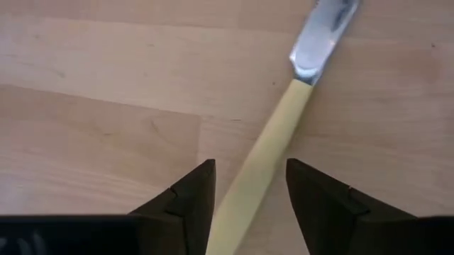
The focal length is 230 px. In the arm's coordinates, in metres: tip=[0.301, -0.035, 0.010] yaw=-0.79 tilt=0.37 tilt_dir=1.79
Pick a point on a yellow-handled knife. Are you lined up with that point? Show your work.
Yellow-handled knife: at (264, 151)
Where the gripper would land: (253, 163)
Offset right in the image ≈ 0.005 m
Offset up in the image ≈ 0.006 m
Image right, in the arm's axes = (cos(yaw), sin(yaw)) = (cos(-0.79), sin(-0.79)) = (0.704, -0.710)
Image up, in the arm's axes = (-sin(yaw), cos(yaw)) = (0.710, 0.704)
Move = offset right × image right + offset up × image up = 0.005 × (0.704, -0.710) + 0.006 × (0.710, 0.704) = (0.008, 0.001) m
Target = tip + move = (0.301, -0.035) + (0.008, 0.001) = (0.309, -0.034) m
Length of the move = √(0.008² + 0.001²) = 0.008 m
Lined up (within 0.02 m)? 0.008 < 0.02, so yes
